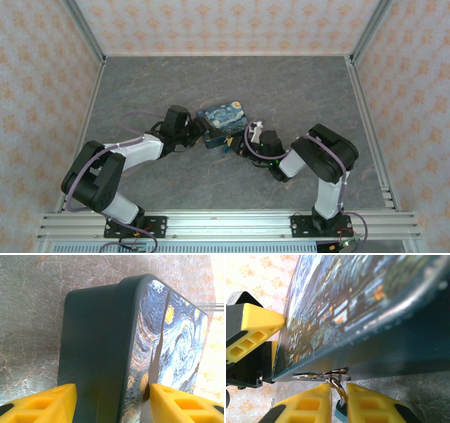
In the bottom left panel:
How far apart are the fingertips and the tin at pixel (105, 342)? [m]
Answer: around 0.04m
